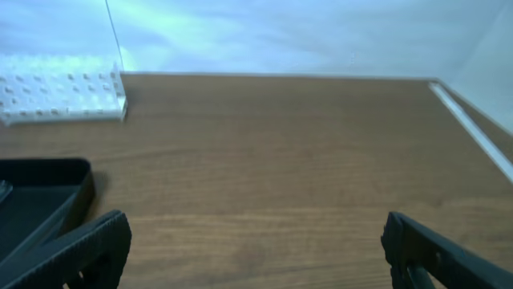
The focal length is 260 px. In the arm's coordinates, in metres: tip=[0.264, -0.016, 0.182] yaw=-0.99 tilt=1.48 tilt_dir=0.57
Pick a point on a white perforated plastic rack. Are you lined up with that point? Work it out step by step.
White perforated plastic rack: at (58, 88)
Spot straight below the gripper: below the picture
Gap right in the picture ~ -0.312 m
Gap up in the picture ~ 0.287 m
Picture right, in the arm's axes = (cos(yaw), sin(yaw)) = (cos(-0.99), sin(-0.99)) = (0.549, -0.836)
Picture up, in the arm's axes = (-sin(yaw), cos(yaw)) = (0.836, 0.549)
Move = gap right * picture right + gap up * picture up = -0.312 * (0.549, -0.836) + 0.287 * (0.836, 0.549) = (0.069, 0.418) m
Goal = tip + move = (0.264, -0.016) + (0.069, 0.418) = (0.333, 0.402) m
Distance to move = sqrt(0.069**2 + 0.418**2) = 0.424 m
Lined up (within 0.02 m)? 0.424 >= 0.02, so no
